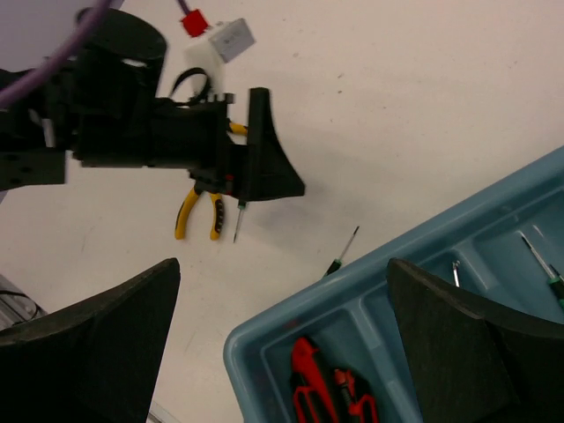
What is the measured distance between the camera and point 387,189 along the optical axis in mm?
428

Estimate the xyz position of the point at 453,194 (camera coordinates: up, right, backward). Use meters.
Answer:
(0.023, 0.194, -0.400)

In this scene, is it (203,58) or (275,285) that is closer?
(203,58)

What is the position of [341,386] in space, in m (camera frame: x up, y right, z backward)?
(-0.175, 0.056, -0.350)

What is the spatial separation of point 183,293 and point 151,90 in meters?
0.306

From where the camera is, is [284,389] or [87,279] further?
[87,279]

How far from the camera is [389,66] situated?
47.9 cm

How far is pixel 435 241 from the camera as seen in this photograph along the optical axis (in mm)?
314

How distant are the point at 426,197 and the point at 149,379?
369 millimetres

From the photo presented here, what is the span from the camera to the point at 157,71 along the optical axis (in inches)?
9.50

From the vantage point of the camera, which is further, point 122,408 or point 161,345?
point 161,345

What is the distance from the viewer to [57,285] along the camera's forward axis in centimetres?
55.8

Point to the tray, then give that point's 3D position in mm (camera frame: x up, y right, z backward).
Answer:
(263,349), at (-140, -23, -358)

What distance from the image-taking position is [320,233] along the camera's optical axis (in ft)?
1.441

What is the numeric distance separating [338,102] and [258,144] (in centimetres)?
22.6

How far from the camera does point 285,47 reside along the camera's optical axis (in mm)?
552

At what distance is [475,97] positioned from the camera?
42.6cm

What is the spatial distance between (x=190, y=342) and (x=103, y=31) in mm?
368
